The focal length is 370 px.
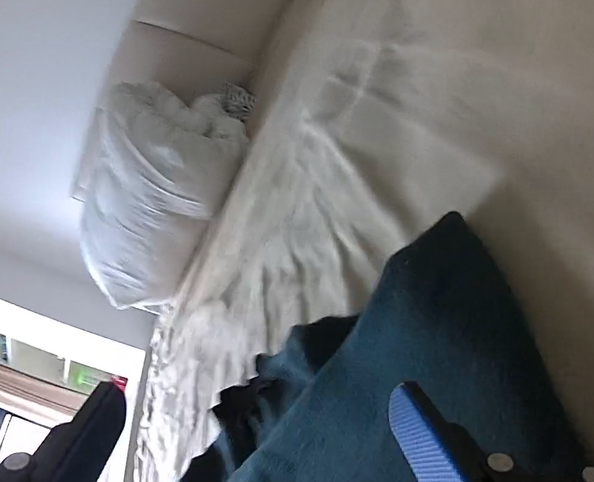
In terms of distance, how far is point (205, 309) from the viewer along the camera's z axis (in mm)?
732

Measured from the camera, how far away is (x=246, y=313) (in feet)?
1.641

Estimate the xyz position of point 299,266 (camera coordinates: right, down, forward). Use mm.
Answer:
(3, 27, 404)

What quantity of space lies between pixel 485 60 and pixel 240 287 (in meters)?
0.467

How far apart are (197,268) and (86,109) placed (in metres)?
1.287

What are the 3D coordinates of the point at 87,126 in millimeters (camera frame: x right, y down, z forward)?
(-1077, -639, 1680)

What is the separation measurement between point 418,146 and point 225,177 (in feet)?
2.653

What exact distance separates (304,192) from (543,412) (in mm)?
397

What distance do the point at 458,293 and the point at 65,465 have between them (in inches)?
6.62

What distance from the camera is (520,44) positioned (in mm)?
189

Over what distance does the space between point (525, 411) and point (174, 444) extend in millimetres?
625

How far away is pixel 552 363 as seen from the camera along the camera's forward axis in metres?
0.120

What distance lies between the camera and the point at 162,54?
1.463m

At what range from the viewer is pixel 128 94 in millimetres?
1118

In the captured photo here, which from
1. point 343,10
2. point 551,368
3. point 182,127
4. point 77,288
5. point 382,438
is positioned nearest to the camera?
point 551,368

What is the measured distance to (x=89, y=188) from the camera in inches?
44.54

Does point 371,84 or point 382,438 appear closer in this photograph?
point 382,438

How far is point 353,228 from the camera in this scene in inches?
12.82

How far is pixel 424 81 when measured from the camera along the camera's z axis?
0.959 ft

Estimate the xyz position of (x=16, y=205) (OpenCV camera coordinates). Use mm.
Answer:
(-1695, -272, 1808)

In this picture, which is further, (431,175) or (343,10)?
(343,10)

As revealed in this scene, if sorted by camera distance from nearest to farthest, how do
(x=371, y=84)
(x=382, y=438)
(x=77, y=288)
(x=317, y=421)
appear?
(x=382, y=438) → (x=317, y=421) → (x=371, y=84) → (x=77, y=288)
